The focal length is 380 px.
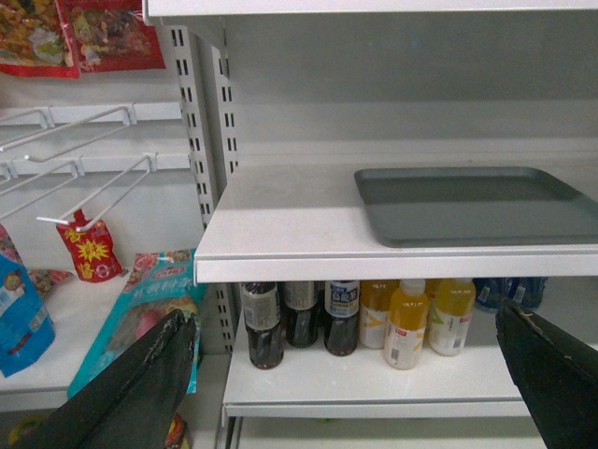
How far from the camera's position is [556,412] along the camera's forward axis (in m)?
0.080

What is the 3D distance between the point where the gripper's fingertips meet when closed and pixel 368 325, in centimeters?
62.5

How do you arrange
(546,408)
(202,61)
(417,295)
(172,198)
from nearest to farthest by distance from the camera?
(546,408) < (417,295) < (202,61) < (172,198)

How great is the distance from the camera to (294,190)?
2.182ft

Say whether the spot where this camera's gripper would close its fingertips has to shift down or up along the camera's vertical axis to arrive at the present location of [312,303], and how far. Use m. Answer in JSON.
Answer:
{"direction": "down", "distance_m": 0.111}

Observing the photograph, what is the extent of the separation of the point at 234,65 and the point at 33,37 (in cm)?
32.6

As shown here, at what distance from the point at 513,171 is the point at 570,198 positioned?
11.8 centimetres

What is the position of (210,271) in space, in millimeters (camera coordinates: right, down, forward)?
(-122, 52, 481)

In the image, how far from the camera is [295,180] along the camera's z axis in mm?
709

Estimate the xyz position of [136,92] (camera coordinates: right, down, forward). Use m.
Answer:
(-0.317, -0.260, 0.703)

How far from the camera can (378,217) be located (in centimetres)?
55.9

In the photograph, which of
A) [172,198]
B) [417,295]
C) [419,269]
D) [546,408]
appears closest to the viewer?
[546,408]

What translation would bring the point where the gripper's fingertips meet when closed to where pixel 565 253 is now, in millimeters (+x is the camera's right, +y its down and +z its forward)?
(329, 8, 384)

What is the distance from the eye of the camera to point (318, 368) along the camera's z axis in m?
0.692

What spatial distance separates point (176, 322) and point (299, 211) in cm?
50.4

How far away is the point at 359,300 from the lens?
2.221ft

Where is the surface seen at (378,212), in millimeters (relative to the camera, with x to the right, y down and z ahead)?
(111, -27, 572)

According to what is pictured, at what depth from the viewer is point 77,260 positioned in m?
0.818

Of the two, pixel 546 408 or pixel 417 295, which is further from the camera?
pixel 417 295

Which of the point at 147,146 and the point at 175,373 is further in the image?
the point at 147,146

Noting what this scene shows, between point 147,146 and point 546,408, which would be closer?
point 546,408

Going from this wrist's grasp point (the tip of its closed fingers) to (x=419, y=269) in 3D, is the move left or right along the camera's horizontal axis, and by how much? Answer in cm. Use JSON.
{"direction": "right", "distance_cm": 13.5}

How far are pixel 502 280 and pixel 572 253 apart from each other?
0.298 m

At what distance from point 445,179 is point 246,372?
50.8 cm

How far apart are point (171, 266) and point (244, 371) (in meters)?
0.285

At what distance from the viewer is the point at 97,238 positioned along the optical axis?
803 millimetres

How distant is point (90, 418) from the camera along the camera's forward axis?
64 millimetres
